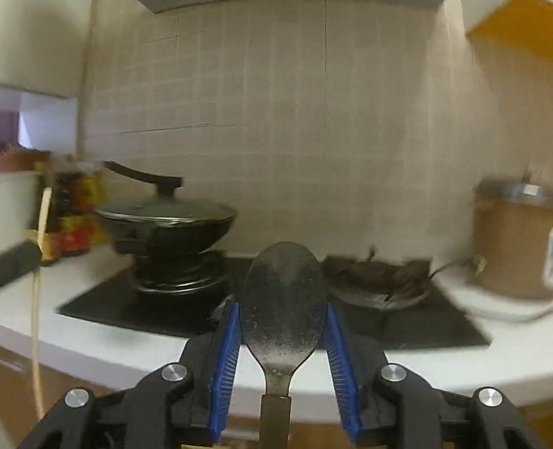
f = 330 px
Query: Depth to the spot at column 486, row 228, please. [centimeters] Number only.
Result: 60.7
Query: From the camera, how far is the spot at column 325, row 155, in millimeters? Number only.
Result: 875
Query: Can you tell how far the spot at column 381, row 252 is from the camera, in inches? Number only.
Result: 35.4
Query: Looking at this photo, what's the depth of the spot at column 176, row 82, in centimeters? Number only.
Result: 88.6
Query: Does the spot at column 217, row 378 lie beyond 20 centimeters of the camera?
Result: no
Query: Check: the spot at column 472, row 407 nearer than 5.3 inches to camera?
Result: yes
